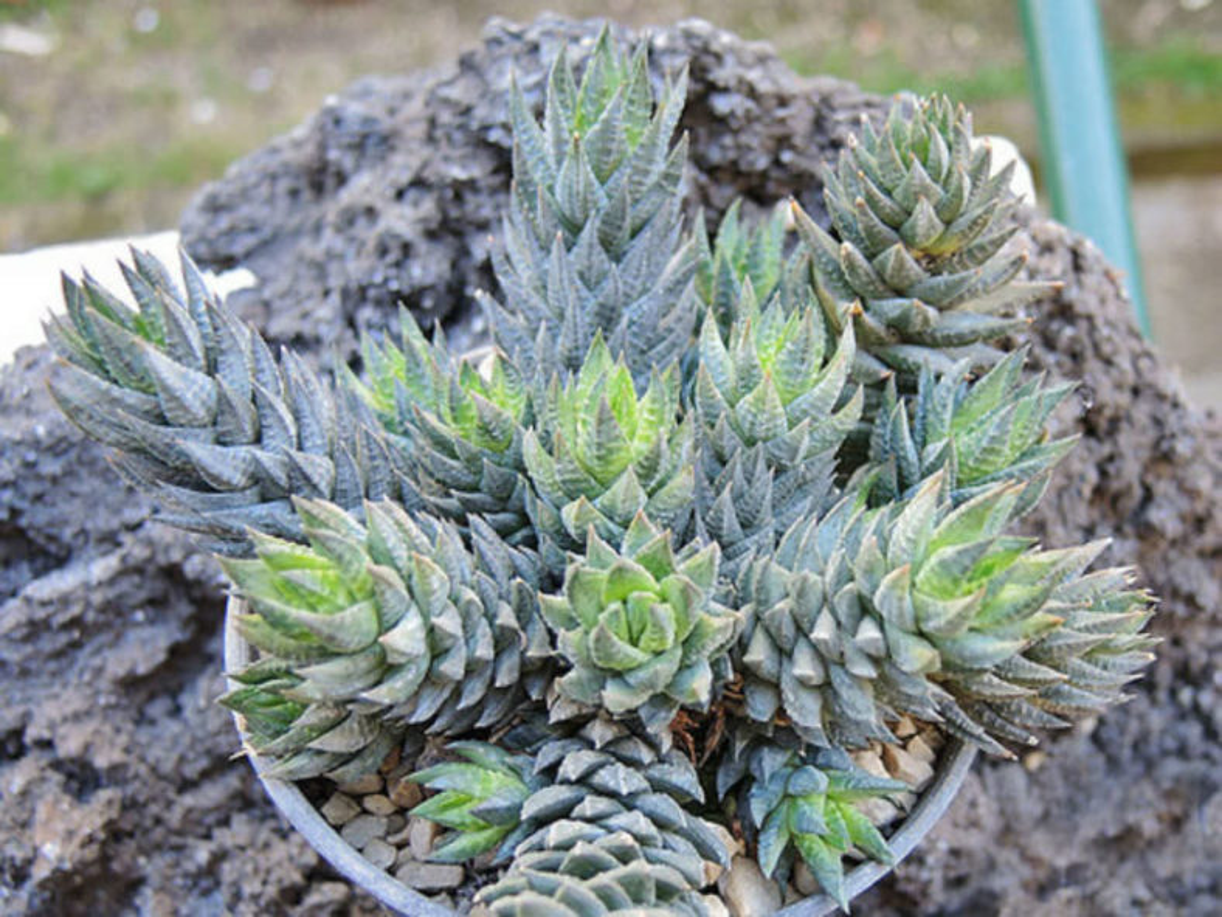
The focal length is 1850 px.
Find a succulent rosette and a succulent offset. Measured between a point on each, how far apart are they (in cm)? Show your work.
Succulent rosette: pixel (641, 627), depth ≈ 36.4 cm
Succulent offset: pixel (385, 630), depth ≈ 35.8 cm
Difference in the image plane ≈ 5.0 cm
Depth difference = 36.4 - 35.8 = 0.6 cm
Total distance = sqrt(difference in the image plane^2 + depth difference^2) = sqrt(5.0^2 + 0.6^2) = 5.0 cm
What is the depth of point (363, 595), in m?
0.356
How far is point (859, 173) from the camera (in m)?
0.417
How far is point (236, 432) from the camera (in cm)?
39.5
